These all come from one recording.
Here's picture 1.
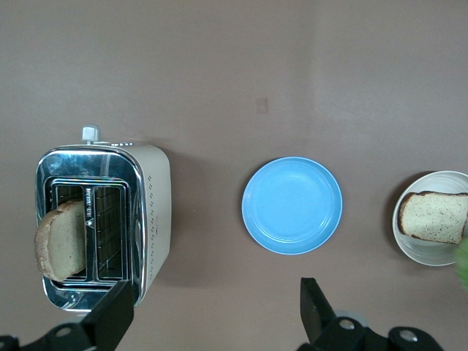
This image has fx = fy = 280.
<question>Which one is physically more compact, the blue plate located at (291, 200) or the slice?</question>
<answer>The slice.</answer>
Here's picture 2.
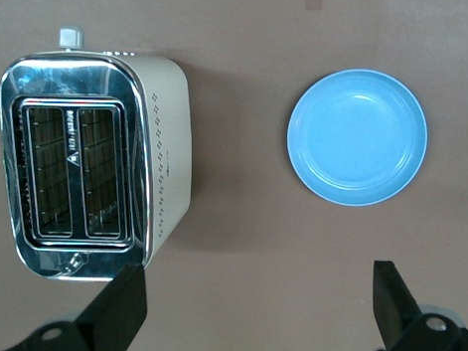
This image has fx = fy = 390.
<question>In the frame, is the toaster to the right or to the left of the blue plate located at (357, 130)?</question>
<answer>Left.</answer>
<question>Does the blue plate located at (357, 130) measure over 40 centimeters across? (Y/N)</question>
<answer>N.</answer>
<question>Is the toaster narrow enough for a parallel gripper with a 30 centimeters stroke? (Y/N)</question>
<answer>Y.</answer>
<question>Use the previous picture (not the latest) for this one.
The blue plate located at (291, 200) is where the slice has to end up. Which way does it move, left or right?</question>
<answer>Right.</answer>
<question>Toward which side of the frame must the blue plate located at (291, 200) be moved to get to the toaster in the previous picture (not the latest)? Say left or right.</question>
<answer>Left.</answer>
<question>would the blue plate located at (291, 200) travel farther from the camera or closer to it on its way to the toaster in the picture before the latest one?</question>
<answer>Closer.</answer>
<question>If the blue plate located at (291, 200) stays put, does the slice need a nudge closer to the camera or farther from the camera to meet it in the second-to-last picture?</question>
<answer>Farther.</answer>
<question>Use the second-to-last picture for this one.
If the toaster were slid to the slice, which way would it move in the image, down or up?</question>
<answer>Down.</answer>
